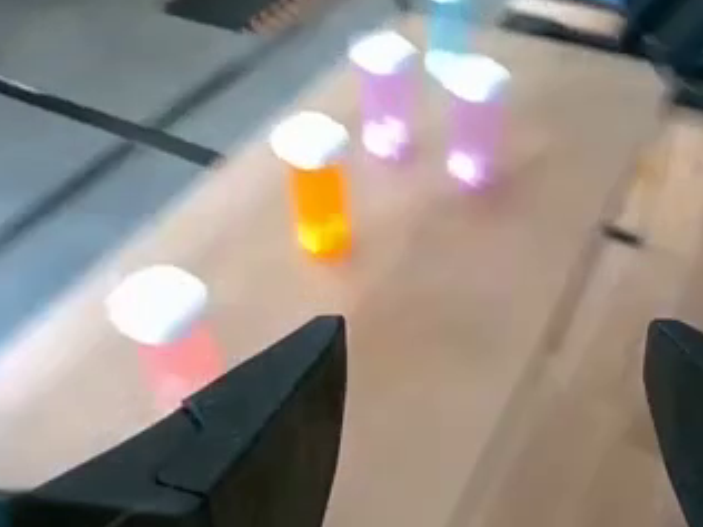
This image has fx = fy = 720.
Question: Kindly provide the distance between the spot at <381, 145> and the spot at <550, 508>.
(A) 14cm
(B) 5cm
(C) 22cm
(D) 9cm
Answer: (C) 22cm

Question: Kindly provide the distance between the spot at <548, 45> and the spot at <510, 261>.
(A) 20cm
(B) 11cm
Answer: (A) 20cm

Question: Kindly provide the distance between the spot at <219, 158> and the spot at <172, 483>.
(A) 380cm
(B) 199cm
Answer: (B) 199cm

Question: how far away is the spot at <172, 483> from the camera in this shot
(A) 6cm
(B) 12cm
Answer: (A) 6cm

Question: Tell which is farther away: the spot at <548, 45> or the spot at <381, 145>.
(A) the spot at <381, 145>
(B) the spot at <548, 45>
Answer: (B) the spot at <548, 45>

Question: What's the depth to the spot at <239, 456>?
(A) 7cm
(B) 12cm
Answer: (A) 7cm

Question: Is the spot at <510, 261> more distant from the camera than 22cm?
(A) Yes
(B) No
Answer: (A) Yes

